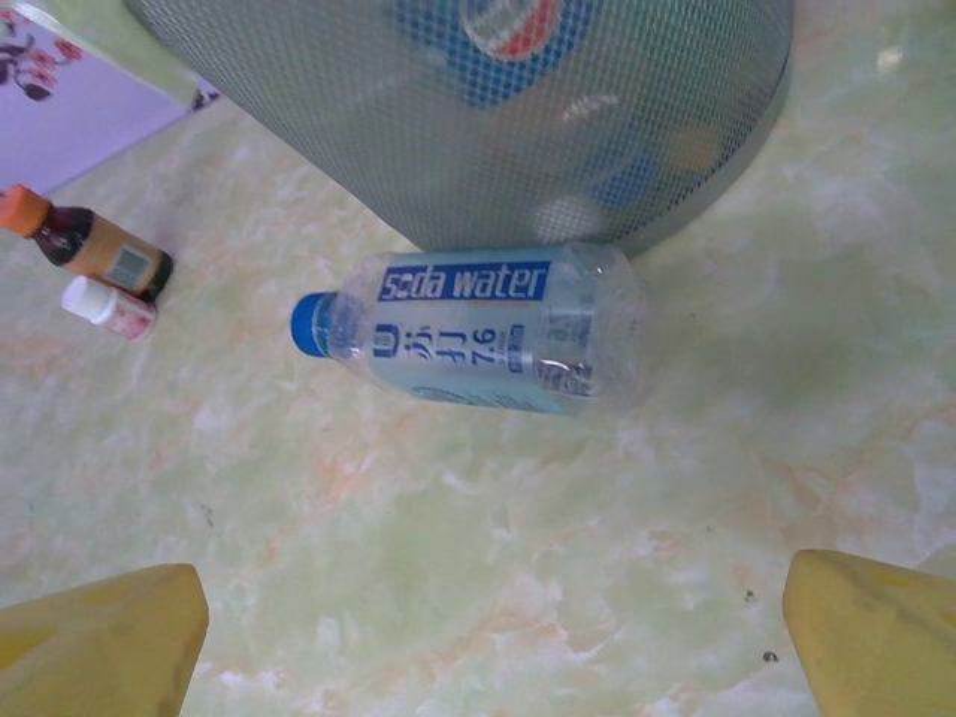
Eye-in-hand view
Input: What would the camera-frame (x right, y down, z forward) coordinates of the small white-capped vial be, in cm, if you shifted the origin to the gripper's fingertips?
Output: (-25.4, -7.2, 29.8)
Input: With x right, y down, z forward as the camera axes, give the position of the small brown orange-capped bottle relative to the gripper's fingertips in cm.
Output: (-26.2, -11.1, 28.9)
